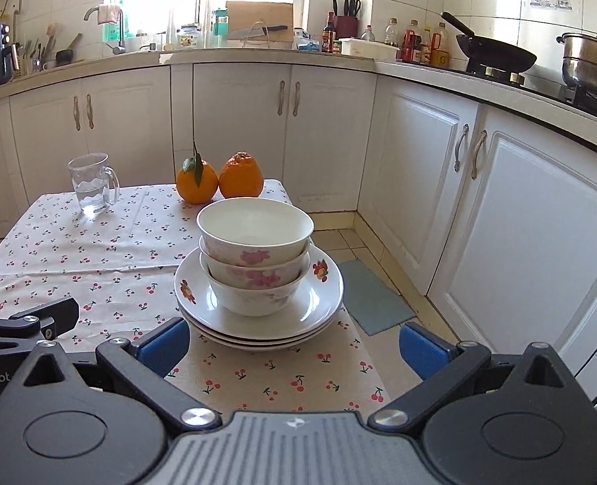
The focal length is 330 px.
**Of the point at (286, 28) and the point at (403, 137), which lies nearer to the camera?**
the point at (403, 137)

**Of the point at (563, 281) and the point at (172, 60), which lies nearer to the camera?**
the point at (563, 281)

**Of the point at (398, 283) and the point at (287, 51), which lies nearer to the camera?**
the point at (287, 51)

**Range to the point at (423, 242)?**
1064mm

**What's the 3D distance the point at (286, 28) to the point at (563, 281)?**
1575mm

**I want to know how far the point at (172, 60) is from the point at (423, 242).**
1103mm

